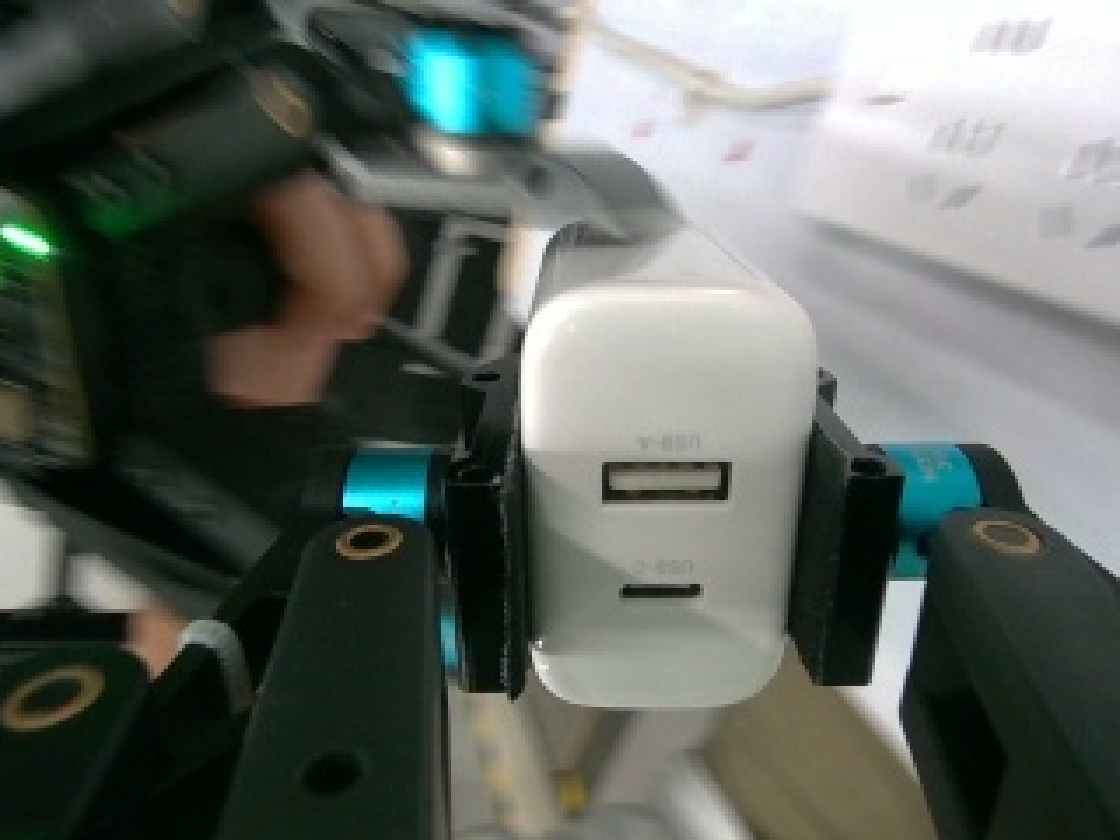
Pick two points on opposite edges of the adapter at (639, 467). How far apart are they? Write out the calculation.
Real span ≈ 3.3 cm
Opposite edges: (526, 467), (803, 467)
Span in the image = 803 - 526 = 277 px
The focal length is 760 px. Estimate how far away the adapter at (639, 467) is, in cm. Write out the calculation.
Depth = focal length * real span / span in the image = 760 * 3.3 / 277 = 9.1 cm
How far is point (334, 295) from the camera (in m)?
0.179
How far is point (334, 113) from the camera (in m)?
0.111
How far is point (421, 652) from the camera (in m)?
0.060
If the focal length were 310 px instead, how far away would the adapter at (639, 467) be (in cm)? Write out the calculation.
Depth = focal length * real span / span in the image = 310 * 3.3 / 277 = 3.7 cm
